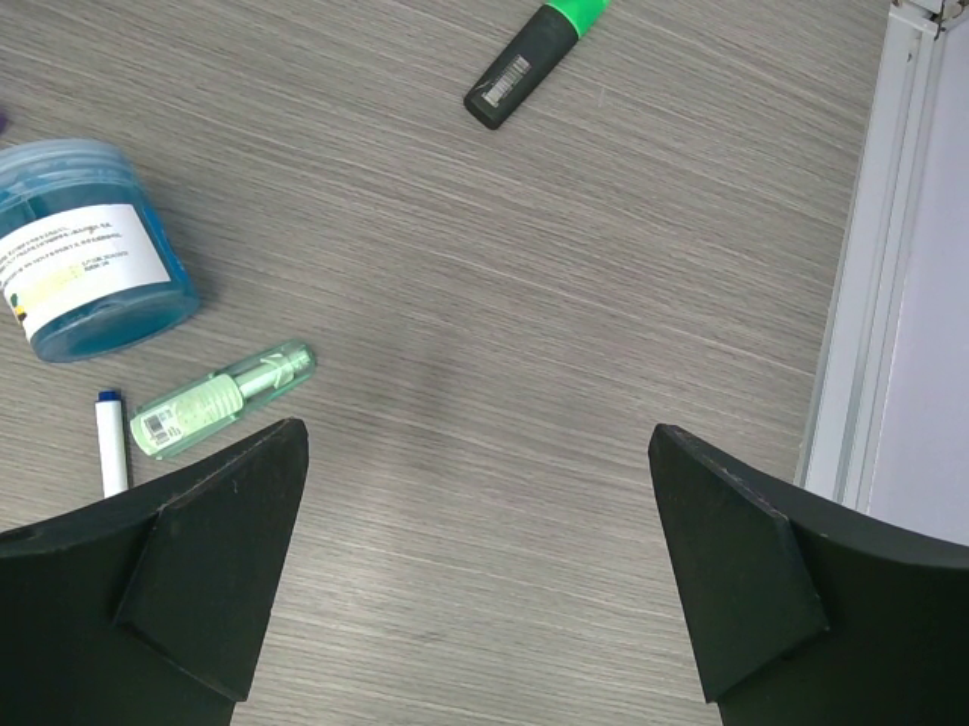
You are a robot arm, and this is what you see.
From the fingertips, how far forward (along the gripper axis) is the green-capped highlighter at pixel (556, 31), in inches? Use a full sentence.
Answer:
Looking down the gripper's axis, the fingertips are behind the green-capped highlighter at pixel (556, 31) by 10.5 in.
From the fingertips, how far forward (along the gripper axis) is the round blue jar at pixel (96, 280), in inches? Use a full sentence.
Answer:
Looking down the gripper's axis, the fingertips are behind the round blue jar at pixel (96, 280) by 3.3 in.
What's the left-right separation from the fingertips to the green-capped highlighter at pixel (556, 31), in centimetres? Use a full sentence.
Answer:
The left/right displacement of the green-capped highlighter at pixel (556, 31) relative to the tool tip is 4.0 cm to the right.
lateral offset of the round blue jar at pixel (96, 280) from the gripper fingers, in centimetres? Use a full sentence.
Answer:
The lateral move that lines the hand up with the round blue jar at pixel (96, 280) is 14.7 cm to the left.
